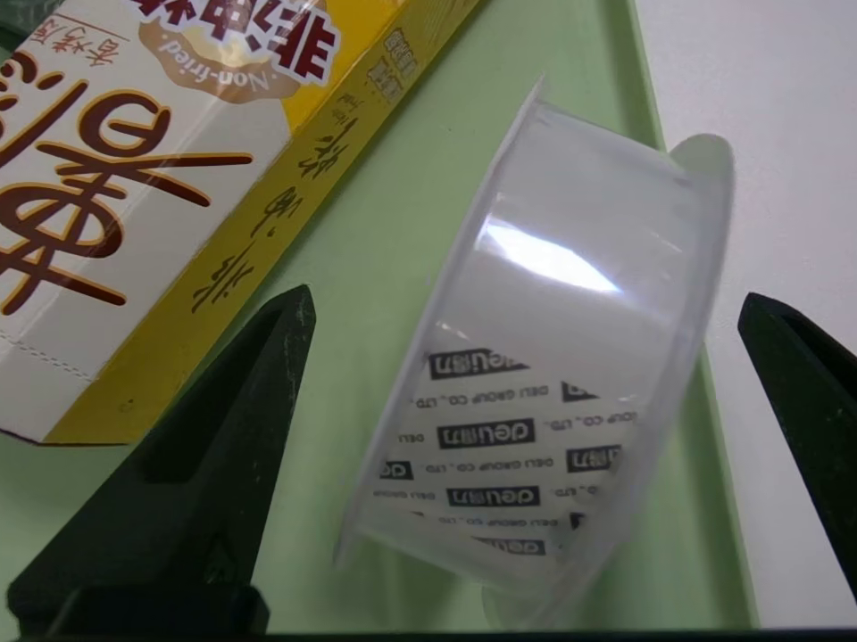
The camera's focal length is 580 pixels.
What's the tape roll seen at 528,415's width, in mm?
That'd be about 36 mm.
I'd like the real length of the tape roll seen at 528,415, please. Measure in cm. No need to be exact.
Best guess, 8 cm.
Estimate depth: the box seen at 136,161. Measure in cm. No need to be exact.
Around 11 cm.
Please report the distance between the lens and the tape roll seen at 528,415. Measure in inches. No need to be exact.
Roughly 3 in from the viewpoint.
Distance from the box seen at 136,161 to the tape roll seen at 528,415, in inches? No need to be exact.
I'd say 4 in.
